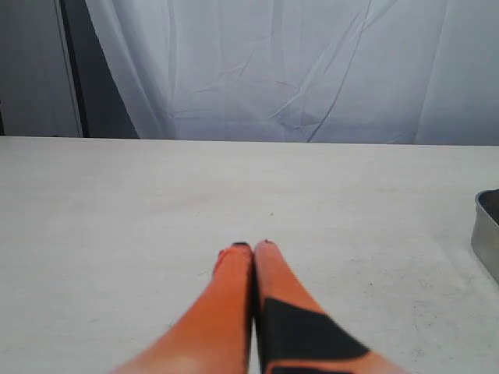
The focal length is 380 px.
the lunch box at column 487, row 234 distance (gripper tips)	38.3cm
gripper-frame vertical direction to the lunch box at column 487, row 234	down
